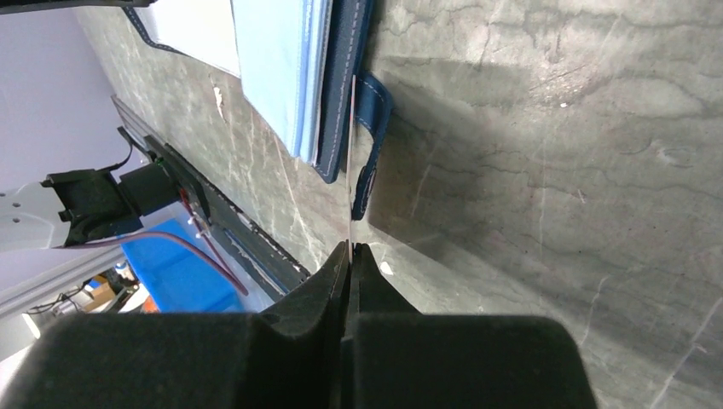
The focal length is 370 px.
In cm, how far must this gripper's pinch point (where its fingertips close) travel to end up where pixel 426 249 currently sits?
3.4

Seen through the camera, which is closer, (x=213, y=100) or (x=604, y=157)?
(x=604, y=157)

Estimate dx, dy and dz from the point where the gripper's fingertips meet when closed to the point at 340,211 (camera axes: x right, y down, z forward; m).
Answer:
(-0.010, -0.014, 0.057)

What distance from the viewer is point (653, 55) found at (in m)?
0.073

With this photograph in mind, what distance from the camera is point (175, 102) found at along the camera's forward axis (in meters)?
0.370

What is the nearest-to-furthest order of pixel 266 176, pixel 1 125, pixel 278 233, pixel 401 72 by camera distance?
pixel 401 72, pixel 266 176, pixel 278 233, pixel 1 125

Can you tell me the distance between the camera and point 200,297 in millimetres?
624

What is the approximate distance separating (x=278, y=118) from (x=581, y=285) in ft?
0.458

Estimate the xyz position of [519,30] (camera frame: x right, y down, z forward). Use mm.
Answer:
(37, -42, 90)

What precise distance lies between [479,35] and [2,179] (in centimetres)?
83.6

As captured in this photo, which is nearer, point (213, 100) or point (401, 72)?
point (401, 72)

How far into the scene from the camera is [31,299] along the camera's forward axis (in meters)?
0.705

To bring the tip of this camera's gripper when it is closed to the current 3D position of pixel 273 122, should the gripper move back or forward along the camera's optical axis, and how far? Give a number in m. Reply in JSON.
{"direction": "forward", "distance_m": 0.031}

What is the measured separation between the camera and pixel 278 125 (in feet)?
0.580

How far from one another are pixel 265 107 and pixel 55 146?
69.5 cm

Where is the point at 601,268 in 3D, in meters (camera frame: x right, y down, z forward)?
(0.066, 0.019, 0.103)

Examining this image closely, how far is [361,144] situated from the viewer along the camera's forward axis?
158 mm

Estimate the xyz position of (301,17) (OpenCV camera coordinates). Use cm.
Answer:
(-2.3, -6.4, 12.7)

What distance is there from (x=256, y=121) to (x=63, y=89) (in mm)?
613

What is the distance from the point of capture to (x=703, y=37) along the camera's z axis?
6.6 centimetres

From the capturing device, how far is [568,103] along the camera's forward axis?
0.293ft

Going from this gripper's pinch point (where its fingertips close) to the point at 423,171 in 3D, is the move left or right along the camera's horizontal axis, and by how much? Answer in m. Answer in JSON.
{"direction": "right", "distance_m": 0.027}

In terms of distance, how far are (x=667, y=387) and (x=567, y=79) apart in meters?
0.093

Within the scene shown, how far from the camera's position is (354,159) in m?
0.168

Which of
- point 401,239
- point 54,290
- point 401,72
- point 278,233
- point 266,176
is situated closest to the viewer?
point 401,72

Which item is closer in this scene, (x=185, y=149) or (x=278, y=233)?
(x=278, y=233)

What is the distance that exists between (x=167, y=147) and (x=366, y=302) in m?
0.517
